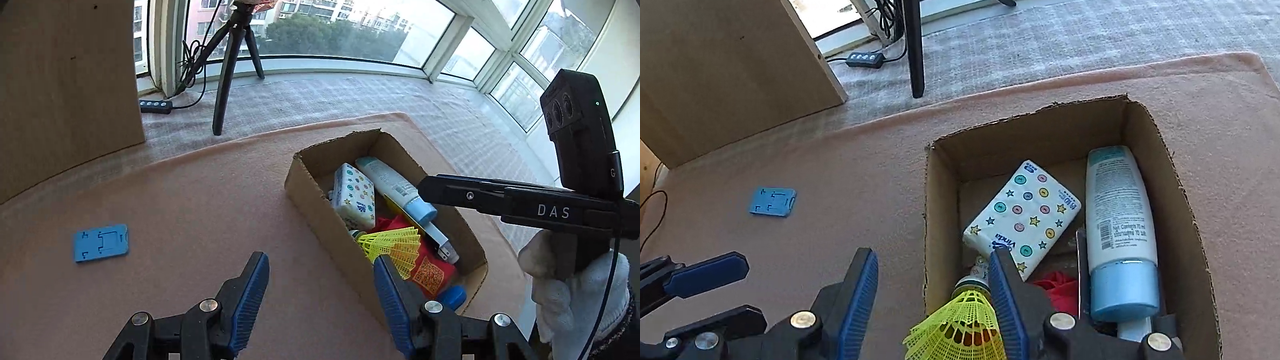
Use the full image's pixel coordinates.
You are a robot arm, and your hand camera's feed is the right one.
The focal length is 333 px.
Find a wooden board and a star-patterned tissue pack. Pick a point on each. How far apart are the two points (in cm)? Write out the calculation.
Wooden board: pixel (704, 13), depth ≈ 32.8 cm
Star-patterned tissue pack: pixel (1025, 216), depth ≈ 21.7 cm
Gap across the image ≈ 43.5 cm
Depth gap = 32.8 − 21.7 = 11.1 cm
Distance = √(gap across the image² + depth gap²) = √(43.5² + 11.1²) = 44.9 cm
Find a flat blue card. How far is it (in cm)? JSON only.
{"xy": [772, 201], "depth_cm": 38.6}
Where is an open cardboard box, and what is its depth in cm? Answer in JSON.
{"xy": [1195, 229], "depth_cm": 14.7}
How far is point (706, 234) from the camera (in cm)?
42.4
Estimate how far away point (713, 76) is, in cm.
40.9
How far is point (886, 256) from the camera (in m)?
0.294
